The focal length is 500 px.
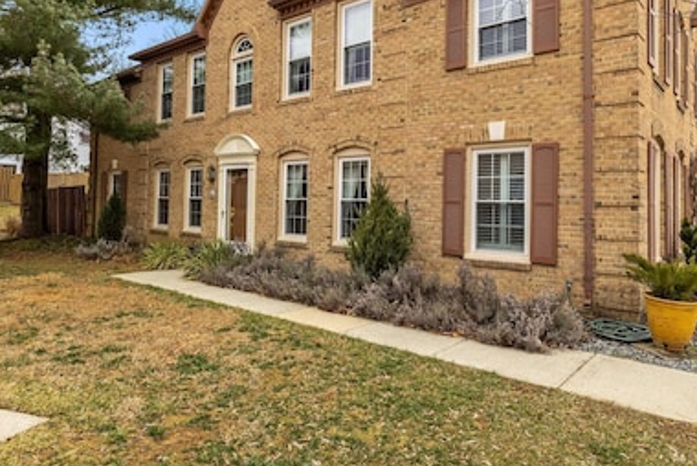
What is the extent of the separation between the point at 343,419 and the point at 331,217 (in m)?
6.67

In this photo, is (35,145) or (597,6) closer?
(597,6)

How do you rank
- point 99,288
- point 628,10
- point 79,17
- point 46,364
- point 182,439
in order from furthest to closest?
point 79,17
point 99,288
point 628,10
point 46,364
point 182,439

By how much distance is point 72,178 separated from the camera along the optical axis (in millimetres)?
29762

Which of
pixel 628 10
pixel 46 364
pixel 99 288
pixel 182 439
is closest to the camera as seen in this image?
pixel 182 439

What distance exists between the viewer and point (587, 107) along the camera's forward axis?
23.2ft

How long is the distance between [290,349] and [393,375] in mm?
1316

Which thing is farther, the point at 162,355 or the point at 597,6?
the point at 597,6

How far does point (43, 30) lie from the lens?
10.9 m

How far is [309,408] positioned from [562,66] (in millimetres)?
6134

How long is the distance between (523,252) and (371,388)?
13.9ft

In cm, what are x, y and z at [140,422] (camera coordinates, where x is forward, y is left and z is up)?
(390, 152, -138)

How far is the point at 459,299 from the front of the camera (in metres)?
7.44

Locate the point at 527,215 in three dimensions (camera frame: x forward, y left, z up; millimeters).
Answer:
(7748, -2795, 293)

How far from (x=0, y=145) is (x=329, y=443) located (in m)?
11.2

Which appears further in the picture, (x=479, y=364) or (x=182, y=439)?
(x=479, y=364)

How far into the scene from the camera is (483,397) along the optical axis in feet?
14.8

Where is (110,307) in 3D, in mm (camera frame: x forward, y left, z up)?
(7769, 3520, -1072)

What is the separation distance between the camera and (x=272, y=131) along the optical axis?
456 inches

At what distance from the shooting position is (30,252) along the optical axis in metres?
14.1

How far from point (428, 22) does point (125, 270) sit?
843cm

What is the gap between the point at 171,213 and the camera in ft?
46.7

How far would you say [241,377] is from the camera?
16.0 ft
